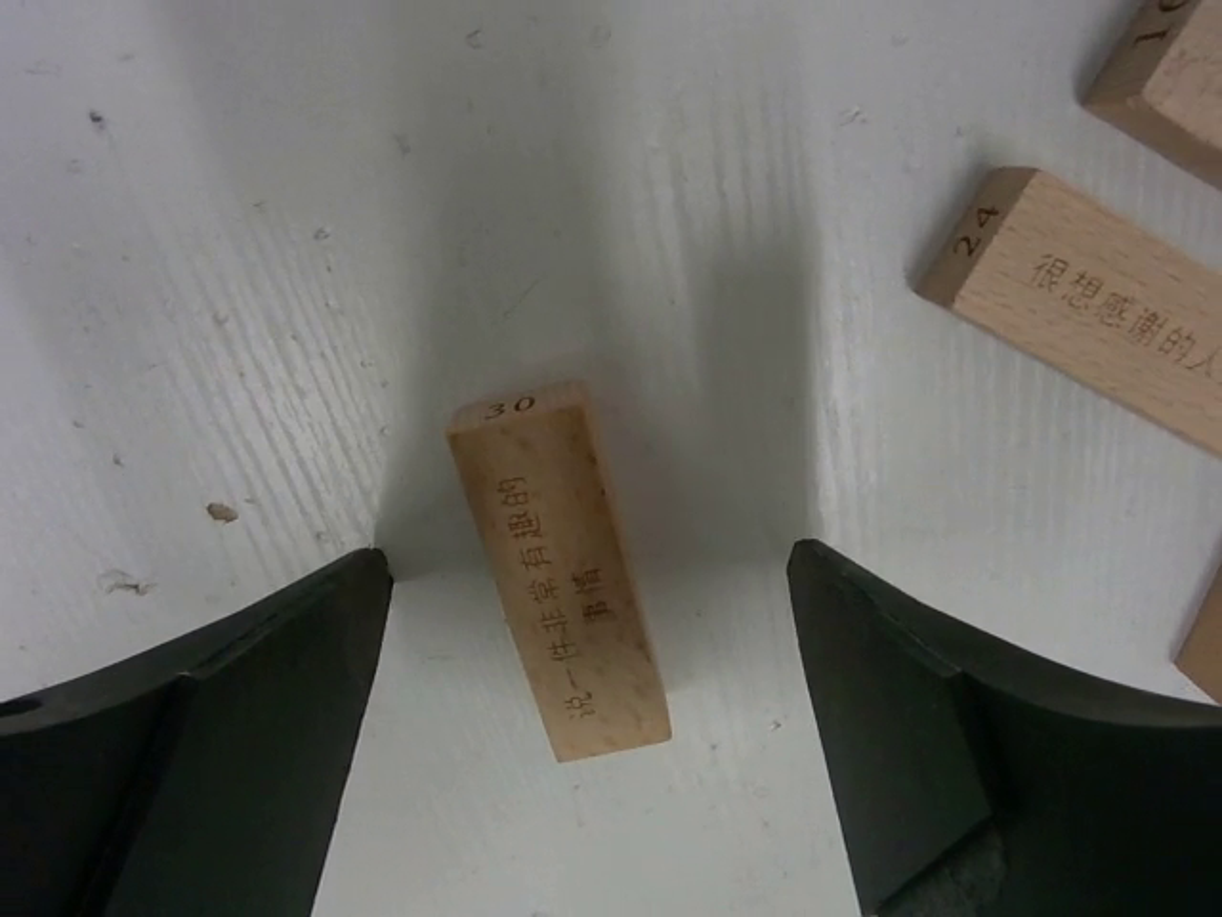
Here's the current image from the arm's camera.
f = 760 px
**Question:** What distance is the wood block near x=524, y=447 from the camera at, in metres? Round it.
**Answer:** I'd estimate 0.13 m.

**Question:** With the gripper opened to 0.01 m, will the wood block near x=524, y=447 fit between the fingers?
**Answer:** no

